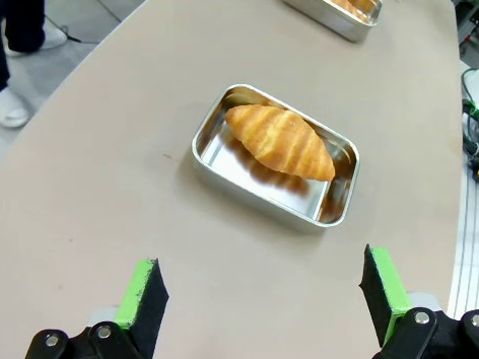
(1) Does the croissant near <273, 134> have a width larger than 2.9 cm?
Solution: yep
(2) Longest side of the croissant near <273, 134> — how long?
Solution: 12.1 cm
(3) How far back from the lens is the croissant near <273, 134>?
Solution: 42.1 cm
